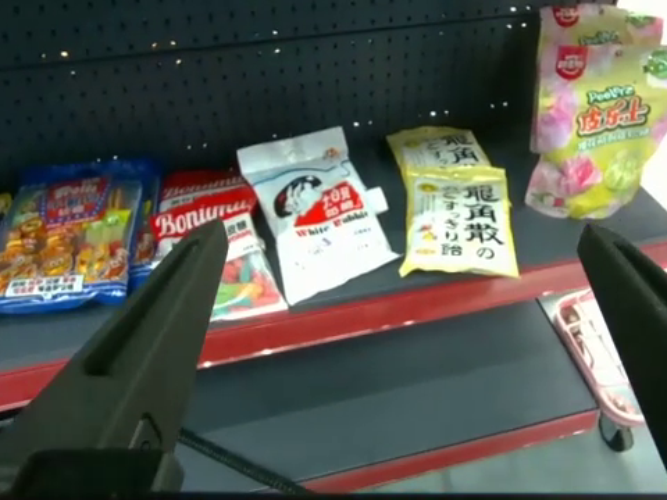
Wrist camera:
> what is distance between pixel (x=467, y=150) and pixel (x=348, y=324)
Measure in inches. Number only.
12.3
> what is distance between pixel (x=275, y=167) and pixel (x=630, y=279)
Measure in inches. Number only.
20.0
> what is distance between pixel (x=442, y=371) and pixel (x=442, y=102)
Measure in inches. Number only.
19.1
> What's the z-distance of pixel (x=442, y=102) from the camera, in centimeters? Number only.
66.6
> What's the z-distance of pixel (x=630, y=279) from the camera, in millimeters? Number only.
100
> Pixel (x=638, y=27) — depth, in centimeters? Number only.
56.6
